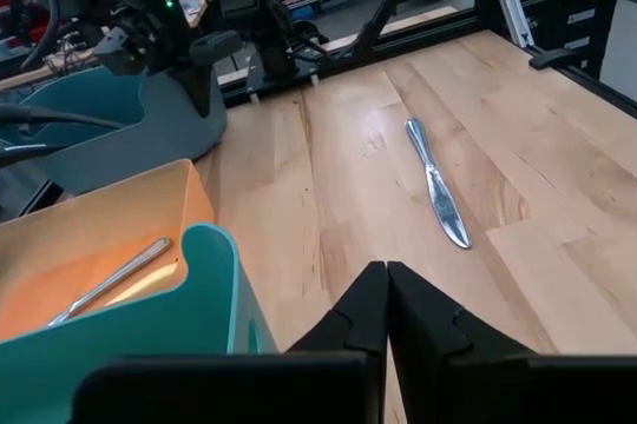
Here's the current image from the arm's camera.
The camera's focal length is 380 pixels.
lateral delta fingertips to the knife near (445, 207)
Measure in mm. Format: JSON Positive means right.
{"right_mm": 76}
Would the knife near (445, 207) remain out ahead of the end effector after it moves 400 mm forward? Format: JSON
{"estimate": false}
